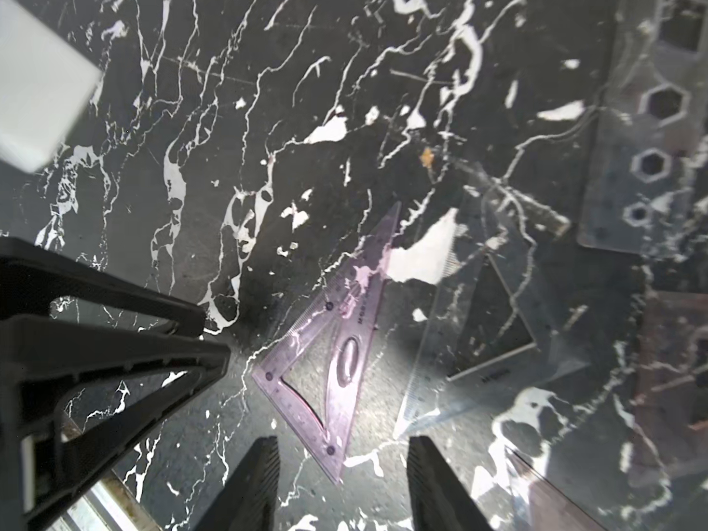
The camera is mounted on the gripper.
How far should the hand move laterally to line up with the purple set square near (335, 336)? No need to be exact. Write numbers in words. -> Left by five millimetres.
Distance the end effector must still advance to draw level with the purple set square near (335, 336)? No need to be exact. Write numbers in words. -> Sixty-nine millimetres.
